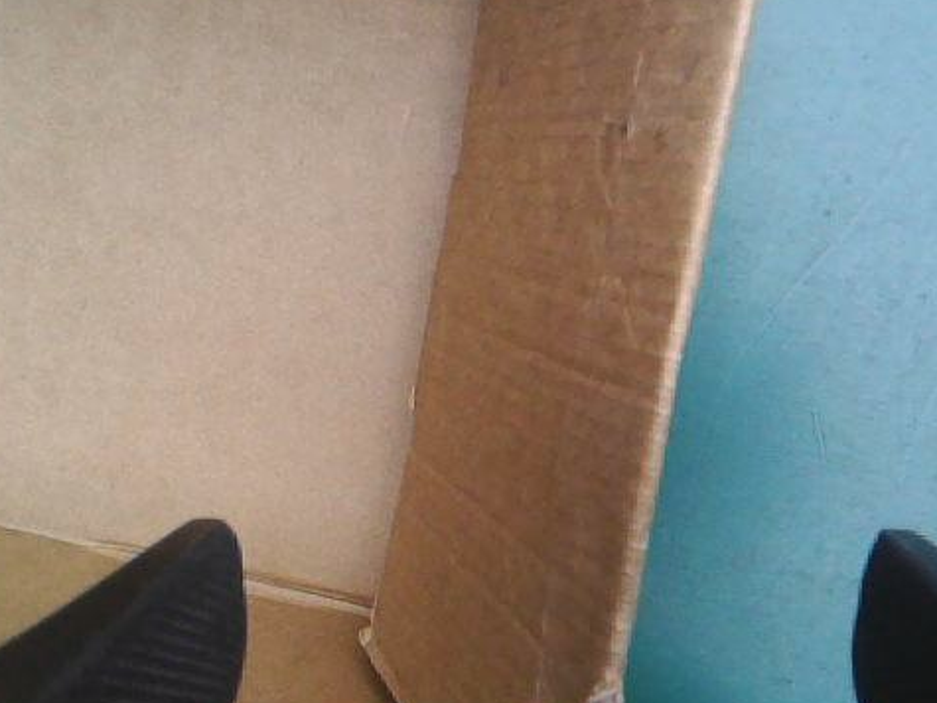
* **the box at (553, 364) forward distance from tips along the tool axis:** 60 millimeters
